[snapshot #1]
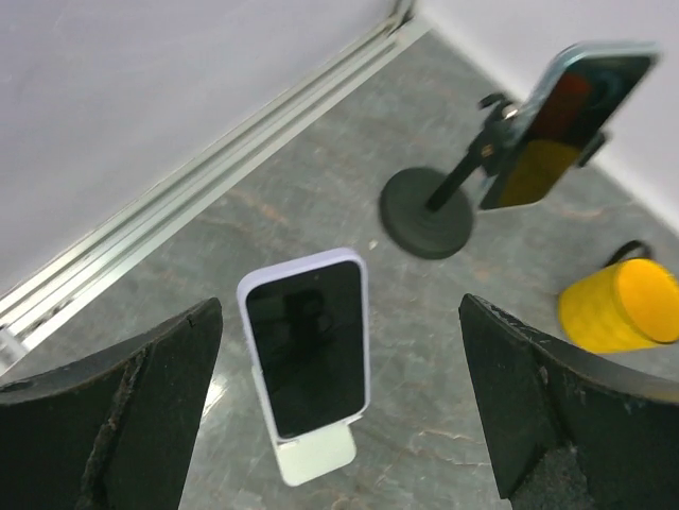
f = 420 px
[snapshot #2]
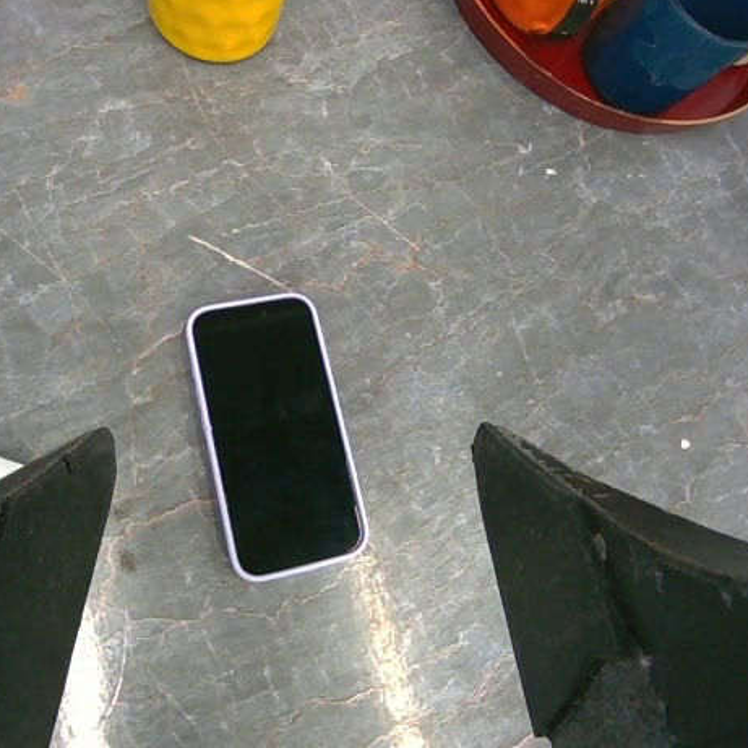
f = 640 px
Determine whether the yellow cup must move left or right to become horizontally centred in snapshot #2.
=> right
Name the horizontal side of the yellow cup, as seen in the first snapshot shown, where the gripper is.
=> left
